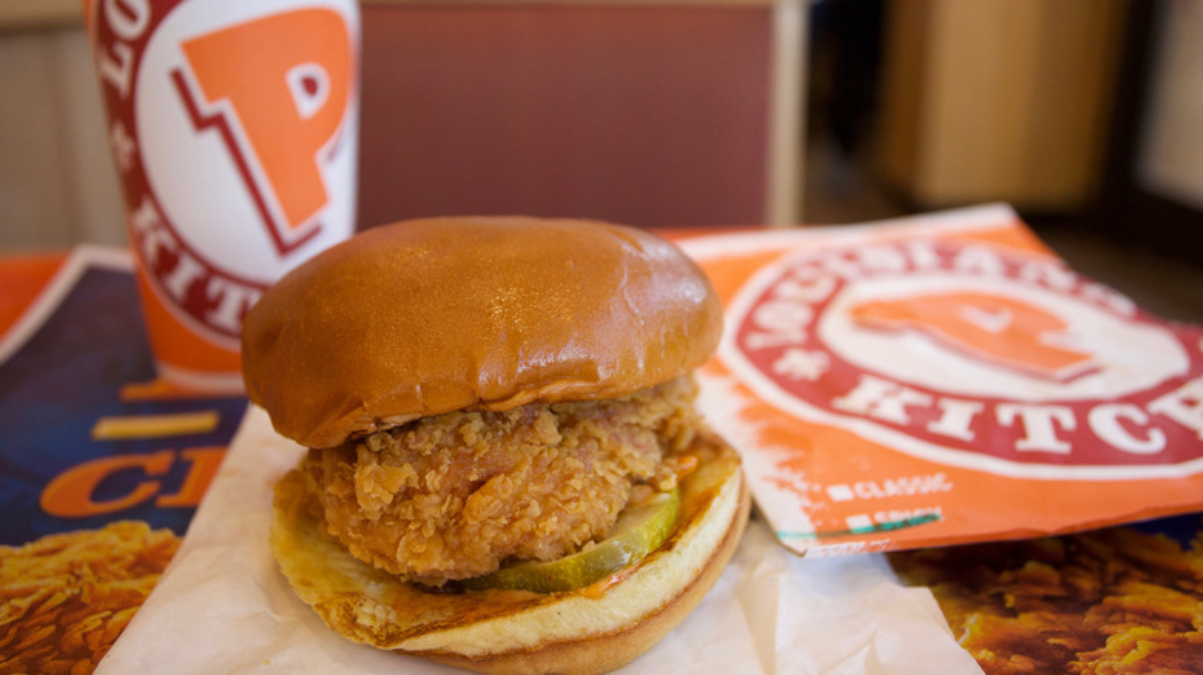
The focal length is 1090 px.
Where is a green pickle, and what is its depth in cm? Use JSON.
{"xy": [596, 558], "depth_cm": 24.2}
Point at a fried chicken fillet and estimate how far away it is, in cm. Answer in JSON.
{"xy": [500, 483], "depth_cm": 24.4}
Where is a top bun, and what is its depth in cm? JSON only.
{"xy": [474, 324], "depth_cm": 23.9}
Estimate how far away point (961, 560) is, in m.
0.274
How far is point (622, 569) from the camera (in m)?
0.243
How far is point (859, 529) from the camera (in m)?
0.269
